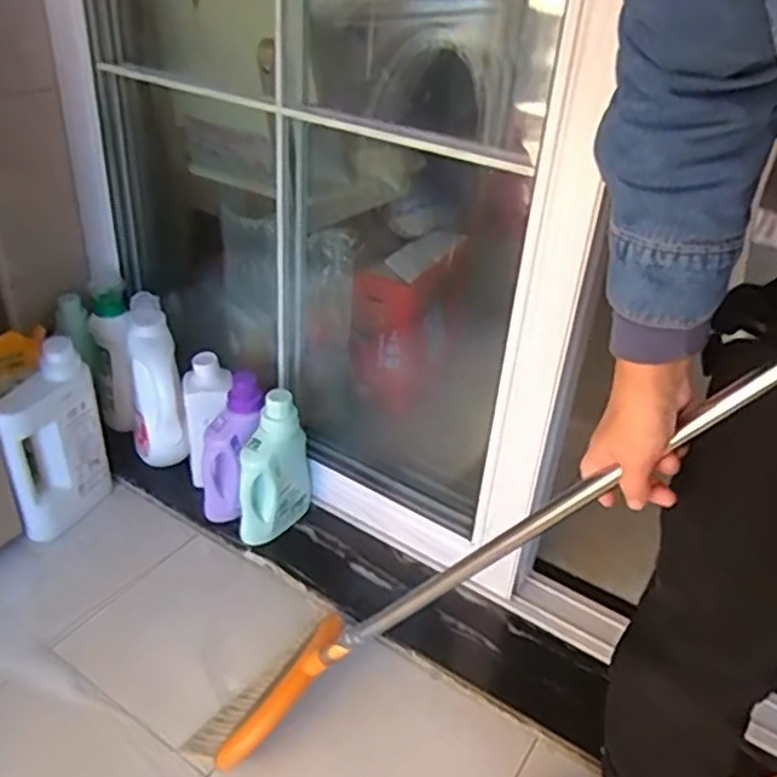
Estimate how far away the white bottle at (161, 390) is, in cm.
124.8
